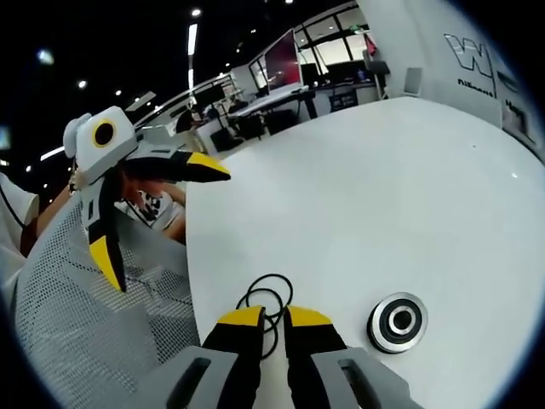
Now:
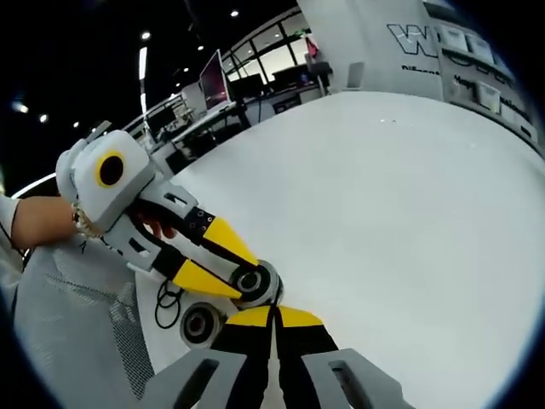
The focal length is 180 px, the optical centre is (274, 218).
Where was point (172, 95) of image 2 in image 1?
[220, 74]
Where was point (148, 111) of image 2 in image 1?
[195, 87]
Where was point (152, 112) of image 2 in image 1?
[198, 89]
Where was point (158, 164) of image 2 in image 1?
[202, 140]
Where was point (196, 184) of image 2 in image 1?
[270, 168]
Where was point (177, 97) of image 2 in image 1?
[226, 77]
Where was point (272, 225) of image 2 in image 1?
[395, 244]
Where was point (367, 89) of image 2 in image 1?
[425, 97]
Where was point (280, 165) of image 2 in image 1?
[381, 169]
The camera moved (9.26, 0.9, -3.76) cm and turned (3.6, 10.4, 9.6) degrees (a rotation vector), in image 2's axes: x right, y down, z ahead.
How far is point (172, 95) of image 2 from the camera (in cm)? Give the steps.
In image 1: (220, 74)
Lens distortion: too large to triangulate
Depth: about 362.2 cm
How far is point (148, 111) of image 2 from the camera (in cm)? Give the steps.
In image 1: (195, 87)
Lens distortion: too large to triangulate
Depth: about 348.8 cm
